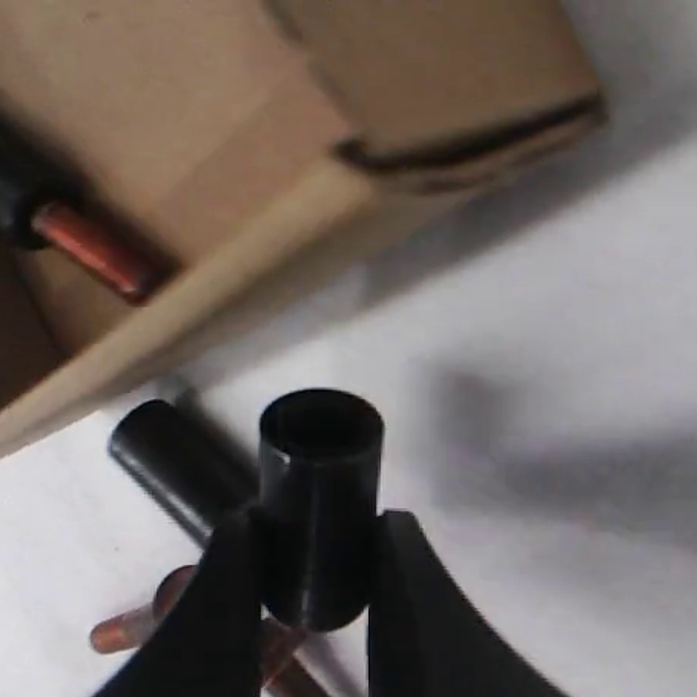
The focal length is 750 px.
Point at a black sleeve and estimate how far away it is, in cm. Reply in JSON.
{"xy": [321, 462], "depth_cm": 9.9}
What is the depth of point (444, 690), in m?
0.07
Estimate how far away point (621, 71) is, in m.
0.10
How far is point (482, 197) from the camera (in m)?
0.12
